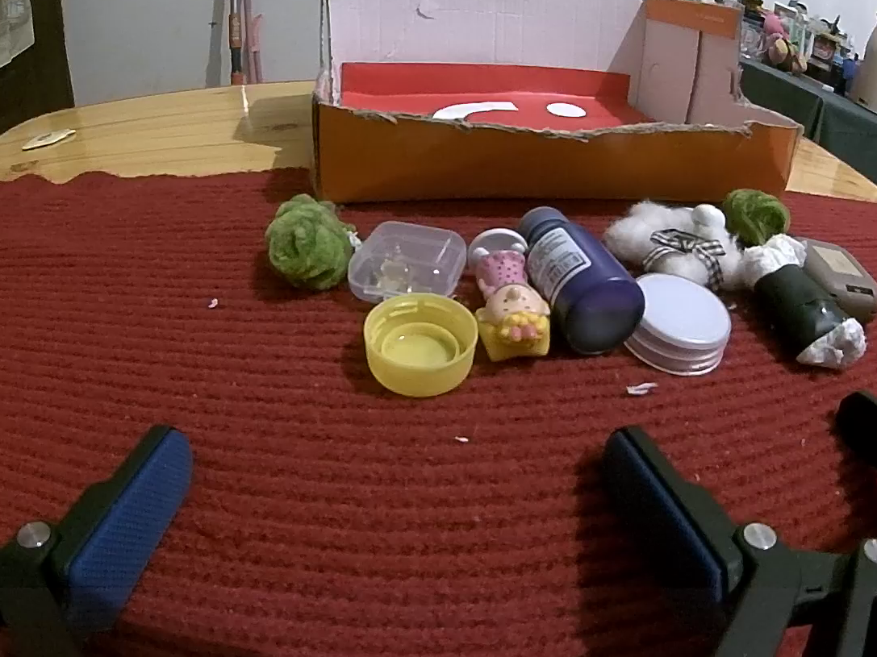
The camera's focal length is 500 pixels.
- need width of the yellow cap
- about 2.9 centimeters
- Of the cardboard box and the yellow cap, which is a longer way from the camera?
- the cardboard box
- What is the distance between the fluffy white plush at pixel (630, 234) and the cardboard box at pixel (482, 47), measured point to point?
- about 25.7 centimeters
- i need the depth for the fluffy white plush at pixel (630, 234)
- about 17.6 centimeters
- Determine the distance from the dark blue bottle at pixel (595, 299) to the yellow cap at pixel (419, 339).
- about 5.0 centimeters
